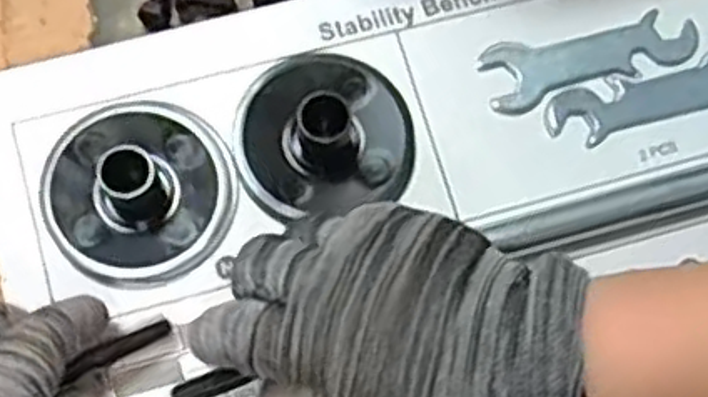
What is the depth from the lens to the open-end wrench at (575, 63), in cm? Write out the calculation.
Opposite edges: (491, 101), (698, 34)
Physical span across the line of sight ≈ 9.1 cm
Apparent span = √((698 − 491)² + (101 − 34)²) = 218 px
Focal length ≈ 940 px
Depth = focal length × physical span ÷ apparent span = 940 × 9.1 ÷ 218 = 39.2 cm
